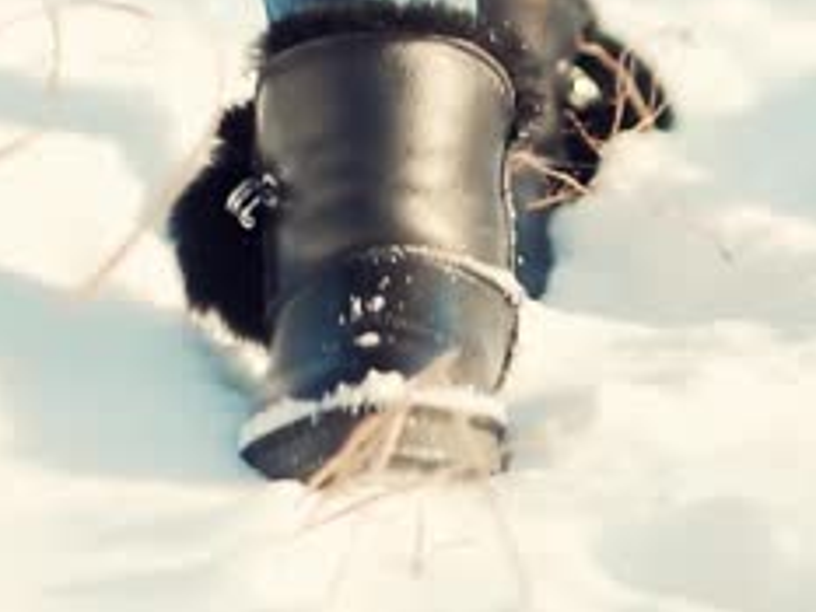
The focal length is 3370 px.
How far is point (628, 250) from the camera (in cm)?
164.2
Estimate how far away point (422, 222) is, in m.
1.32
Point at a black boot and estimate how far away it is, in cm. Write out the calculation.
Location: (365, 243)
Edges: (362, 5), (369, 470)
Size in the image = sqrt((369 - 362)^2 + (470 - 5)^2) = 465 px
Actual size: about 18.4 cm
Depth = focal length * actual size / size in the image = 3370 * 18.4 / 465 = 133.4 cm
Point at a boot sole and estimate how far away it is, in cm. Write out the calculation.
Location: (379, 445)
Edges: (243, 449), (502, 438)
Size in the image = sqrt((502 - 243)^2 + (449 - 438)^2) = 259 px
Actual size: about 9.8 cm
Depth = focal length * actual size / size in the image = 3370 * 9.8 / 259 = 127.5 cm
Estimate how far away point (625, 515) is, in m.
1.24
